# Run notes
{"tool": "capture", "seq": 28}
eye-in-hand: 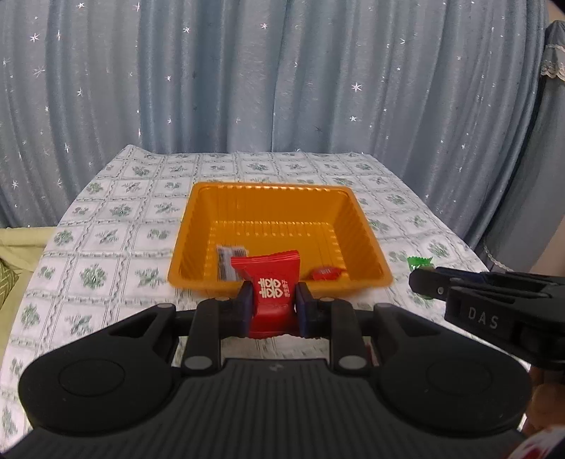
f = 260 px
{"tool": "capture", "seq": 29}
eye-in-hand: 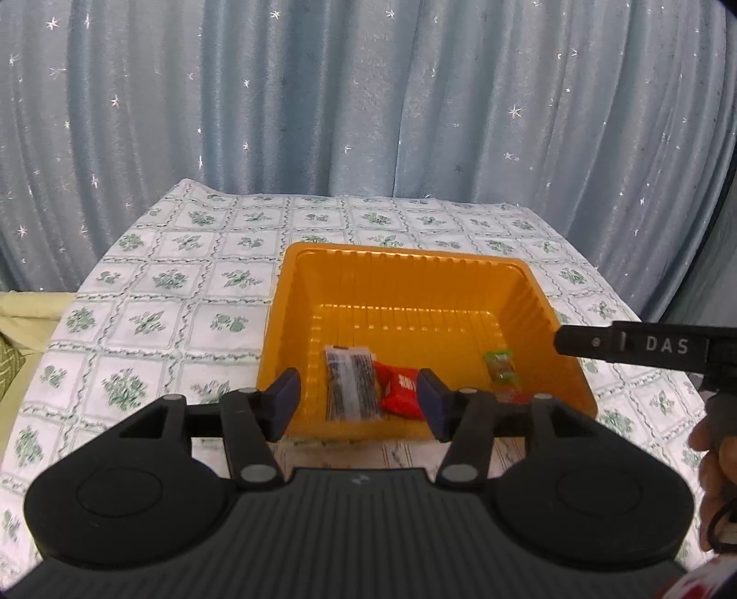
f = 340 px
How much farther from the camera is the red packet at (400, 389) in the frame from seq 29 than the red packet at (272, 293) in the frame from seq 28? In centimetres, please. 12.8 cm.
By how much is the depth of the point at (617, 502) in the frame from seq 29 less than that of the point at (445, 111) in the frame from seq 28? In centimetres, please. 70.4 cm.
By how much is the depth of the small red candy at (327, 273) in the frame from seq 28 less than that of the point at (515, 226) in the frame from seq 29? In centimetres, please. 30.5 cm.
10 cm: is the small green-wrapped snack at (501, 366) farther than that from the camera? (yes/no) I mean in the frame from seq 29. Yes.
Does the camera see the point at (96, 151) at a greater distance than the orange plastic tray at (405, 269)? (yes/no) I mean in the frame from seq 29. Yes.
